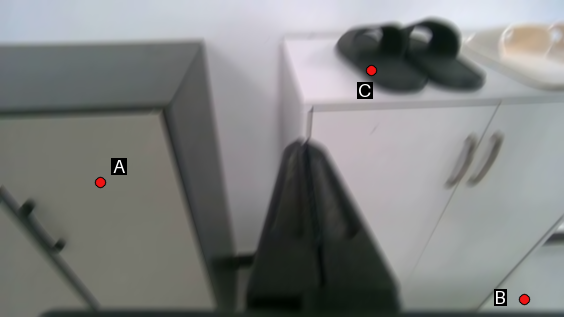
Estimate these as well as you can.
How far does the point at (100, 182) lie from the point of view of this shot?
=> 36.4 cm
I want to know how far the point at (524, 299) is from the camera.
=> 91.8 cm
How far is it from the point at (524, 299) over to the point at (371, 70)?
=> 103.1 cm
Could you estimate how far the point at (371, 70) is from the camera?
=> 36.5 cm
